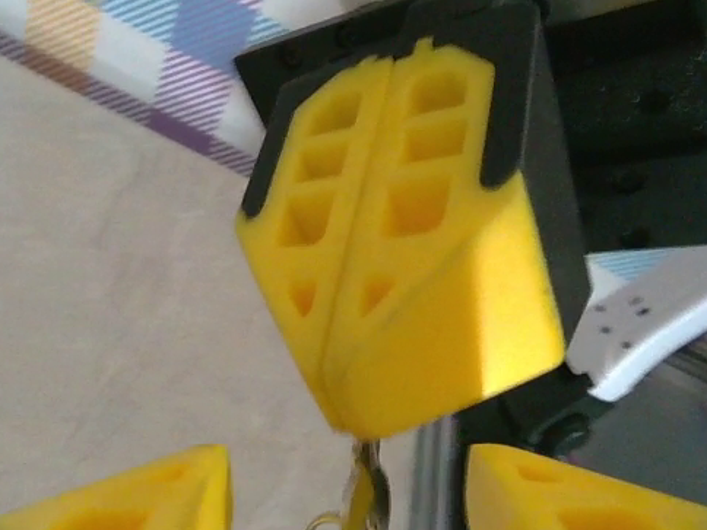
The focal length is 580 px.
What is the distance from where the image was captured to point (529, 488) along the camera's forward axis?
0.075 meters

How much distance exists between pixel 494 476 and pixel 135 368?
1.373ft

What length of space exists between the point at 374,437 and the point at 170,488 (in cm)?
2.8

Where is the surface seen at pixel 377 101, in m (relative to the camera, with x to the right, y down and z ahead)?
(0.004, -0.029, 0.100)

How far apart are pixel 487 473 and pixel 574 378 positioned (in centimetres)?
38.6

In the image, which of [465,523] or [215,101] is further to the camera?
[215,101]

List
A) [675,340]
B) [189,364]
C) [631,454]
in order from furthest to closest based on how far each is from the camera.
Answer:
1. [631,454]
2. [189,364]
3. [675,340]

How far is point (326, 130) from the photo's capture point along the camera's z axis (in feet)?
0.350

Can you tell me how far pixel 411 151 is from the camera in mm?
92

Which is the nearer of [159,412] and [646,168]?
[646,168]

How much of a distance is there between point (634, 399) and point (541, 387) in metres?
0.347

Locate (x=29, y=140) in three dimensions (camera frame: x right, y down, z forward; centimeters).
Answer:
(-33.1, -12.7, 57.7)

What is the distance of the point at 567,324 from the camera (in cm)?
9.0

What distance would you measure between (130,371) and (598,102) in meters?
0.415

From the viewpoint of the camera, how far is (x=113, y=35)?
695mm

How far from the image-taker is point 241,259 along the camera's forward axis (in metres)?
0.592

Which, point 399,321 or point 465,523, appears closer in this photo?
point 399,321

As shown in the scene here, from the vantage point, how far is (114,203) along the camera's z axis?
22.37 inches

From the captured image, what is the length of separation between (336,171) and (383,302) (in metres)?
0.032

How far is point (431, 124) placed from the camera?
0.090 metres

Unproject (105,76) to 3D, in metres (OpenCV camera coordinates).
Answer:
(-0.319, -0.243, 0.729)

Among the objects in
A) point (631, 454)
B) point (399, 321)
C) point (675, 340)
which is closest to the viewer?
point (399, 321)

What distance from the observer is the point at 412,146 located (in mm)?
92
